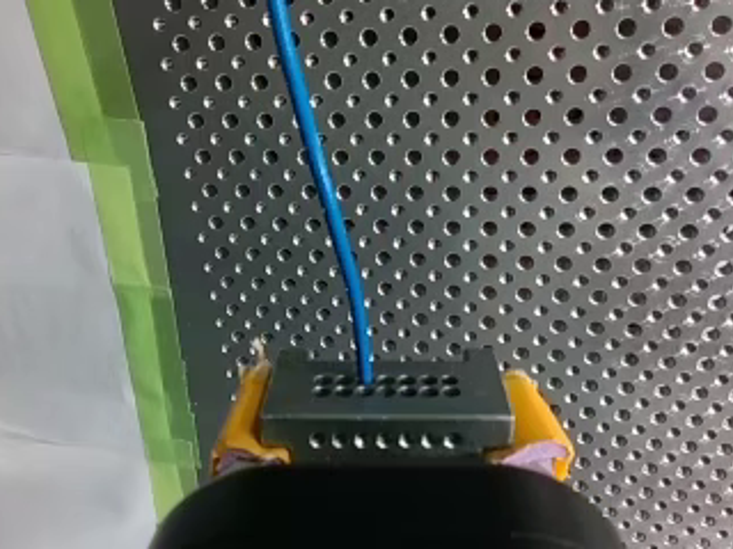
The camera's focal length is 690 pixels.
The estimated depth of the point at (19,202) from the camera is 44.0 cm.
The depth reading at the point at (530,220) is 36.9 cm.
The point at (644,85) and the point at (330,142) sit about 15.8 cm from each other.
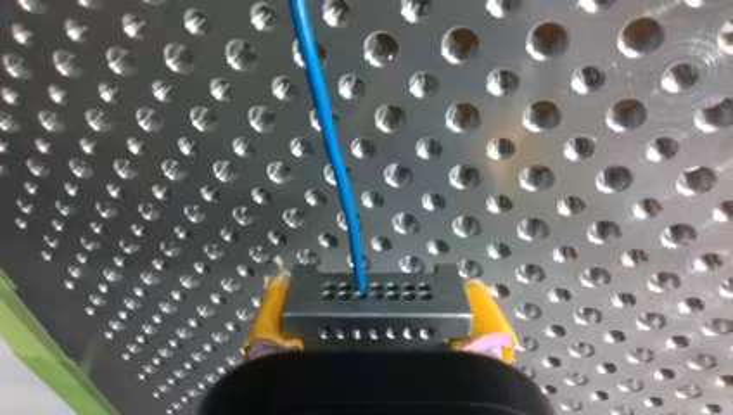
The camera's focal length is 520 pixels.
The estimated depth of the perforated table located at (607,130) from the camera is 13.6 cm.
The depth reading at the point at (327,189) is 17.3 cm.
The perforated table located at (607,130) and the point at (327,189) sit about 8.5 cm from each other.
